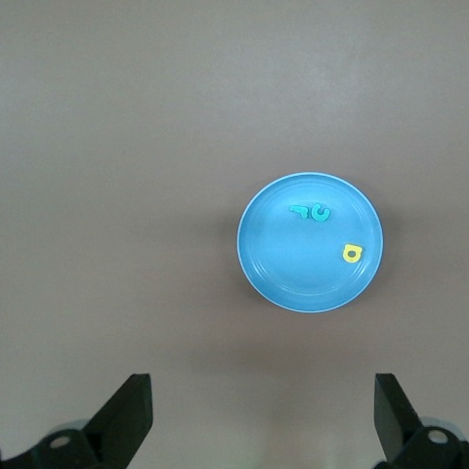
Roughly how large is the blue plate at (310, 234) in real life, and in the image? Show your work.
Actual span ~ 19.8 cm
Opposite edges: (237, 242), (382, 242)
Apparent span = 382 - 237 = 145 px
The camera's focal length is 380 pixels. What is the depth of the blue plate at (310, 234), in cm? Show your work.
Distance = focal length * actual span / apparent span = 380 * 19.8 / 145 = 51.9 cm
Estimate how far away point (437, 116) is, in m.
0.49
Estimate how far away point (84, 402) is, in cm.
62.6
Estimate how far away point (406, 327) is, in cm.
56.4
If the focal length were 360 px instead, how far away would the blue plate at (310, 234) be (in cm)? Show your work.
Distance = focal length * actual span / apparent span = 360 * 19.8 / 145 = 49.2 cm
